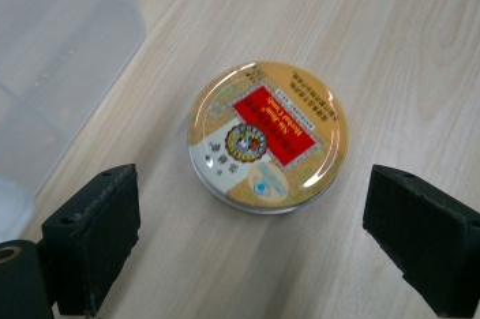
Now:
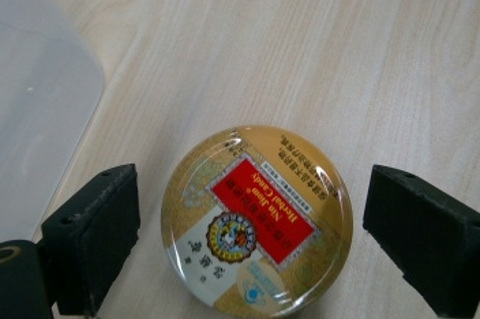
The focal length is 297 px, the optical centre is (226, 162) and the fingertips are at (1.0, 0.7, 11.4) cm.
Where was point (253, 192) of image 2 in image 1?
[267, 111]
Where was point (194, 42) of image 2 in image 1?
[224, 10]
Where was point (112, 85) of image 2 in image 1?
[151, 35]
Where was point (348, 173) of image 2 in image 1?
[348, 113]
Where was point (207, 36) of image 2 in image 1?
[236, 5]
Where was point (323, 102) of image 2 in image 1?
[329, 64]
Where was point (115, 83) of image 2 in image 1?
[154, 35]
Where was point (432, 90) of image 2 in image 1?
[421, 63]
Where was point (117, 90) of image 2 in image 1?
[155, 40]
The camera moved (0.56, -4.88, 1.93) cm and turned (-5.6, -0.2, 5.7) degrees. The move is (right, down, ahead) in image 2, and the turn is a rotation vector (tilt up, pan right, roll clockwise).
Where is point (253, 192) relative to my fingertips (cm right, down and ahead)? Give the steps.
In image 1: (267, 111)
Lens distortion: small
Without the rotation = (267, 111) rotated by (5.6, 0.2, -5.7) degrees = (262, 77)
Parallax in y = 77 − 192 = -115 px
Pixels from centre = 77 − 162 = -85 px
Depth = (focal length × move down − pixels from centre × move ahead) / parallax = (297 × (-4.88) − (-85) × 1.93) / (-115) = (-1449.36 − (-164.05)) / (-115) = -1285.31 / (-115) = 11.2 cm
Right of the camera = (x − centre x) × depth / focal length = (253 − 226) × 11.2 / 297 = 1.0 cm
Down from the camera = (y − centre y) × depth / focal length = (192 − 162) × 11.2 / 297 = 1.1 cm
From the fingertips = (right, down, depth) − fingertips = (1.0, 1.1, 11.2) − (1.0, 0.7, 11.4) = (0.0, 0.4, -0.2) cm
Would the fingertips close on that exact spot? yes
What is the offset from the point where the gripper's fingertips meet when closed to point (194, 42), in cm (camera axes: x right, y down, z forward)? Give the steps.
In image 1: (224, 10)
Lens distortion: small
Without the rotation = (224, 10) rotated by (5.6, 0.2, -5.7) degrees = (207, -28)
Parallax in y = -28 − 42 = -70 px
Pixels from centre = -28 − 162 = -190 px
Depth = (focal length × move down − pixels from centre × move ahead) / parallax = (297 × (-4.88) − (-190) × 1.93) / (-70) = (-1449.36 − (-366.7)) / (-70) = -1082.66 / (-70) = 15.5 cm
Right of the camera = (x − centre x) × depth / focal length = (194 − 226) × 15.5 / 297 = -1.7 cm
Down from the camera = (y − centre y) × depth / focal length = (42 − 162) × 15.5 / 297 = -6.3 cm
From the fingertips = (right, down, depth) − fingertips = (-1.7, -6.3, 15.5) − (1.0, 0.7, 11.4) = (-2.7, -7.0, 4.1) cm
Would the fingertips close on that exact spot? no
